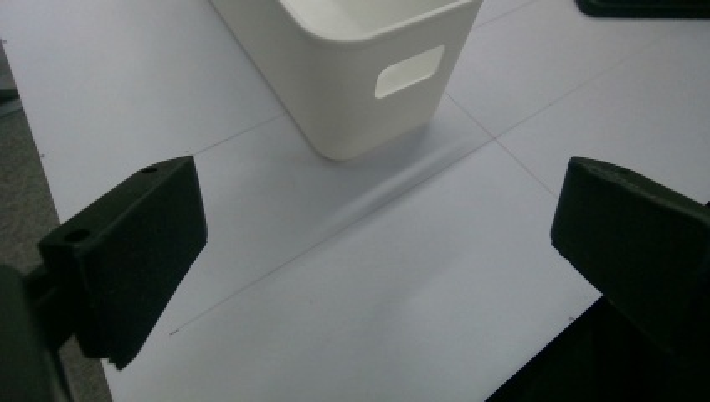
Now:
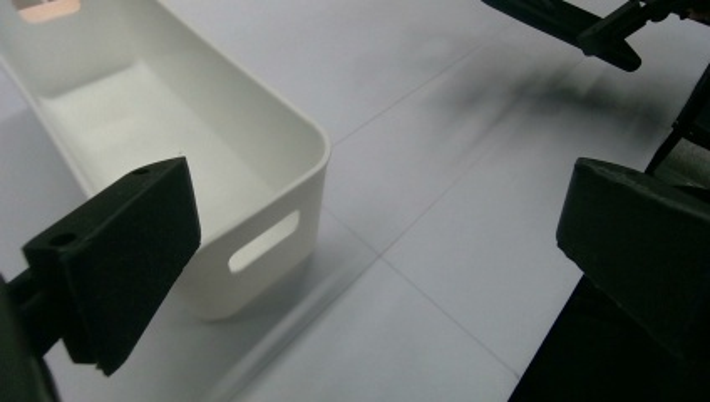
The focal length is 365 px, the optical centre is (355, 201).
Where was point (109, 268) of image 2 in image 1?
on the gripper
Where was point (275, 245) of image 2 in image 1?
[411, 86]
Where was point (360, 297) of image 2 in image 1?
[472, 170]
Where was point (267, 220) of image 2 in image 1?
[421, 39]
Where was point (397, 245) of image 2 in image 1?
[513, 132]
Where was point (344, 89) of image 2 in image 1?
out of view
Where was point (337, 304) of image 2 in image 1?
[448, 171]
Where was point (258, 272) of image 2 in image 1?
[387, 114]
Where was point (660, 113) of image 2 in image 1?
out of view
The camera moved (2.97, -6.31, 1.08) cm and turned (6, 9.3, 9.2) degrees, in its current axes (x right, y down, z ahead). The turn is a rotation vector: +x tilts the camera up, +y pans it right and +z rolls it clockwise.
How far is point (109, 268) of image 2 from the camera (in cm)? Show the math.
Same point in image 1: it moves with the camera, so can't triangulate
Depth by eye ≈ 6.1 cm
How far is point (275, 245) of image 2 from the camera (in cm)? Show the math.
Same point in image 1: (411, 86)
Lens distortion: small
With the camera's turn undone = (411, 86) rotated by (-6, -9.3, -9.2) degrees = (335, 125)
Disparity in y = 125 - 245 = -120 px
Pixels from centre = 125 - 201 = -76 px
Depth = (focal length × move down - pixels from centre × move ahead) / disparity = (365 × (-6.31) - (-76) × 1.08) / (-120) = (-2303.15 - (-82.08)) / (-120) = -2221.07 / (-120) = 18.5 cm
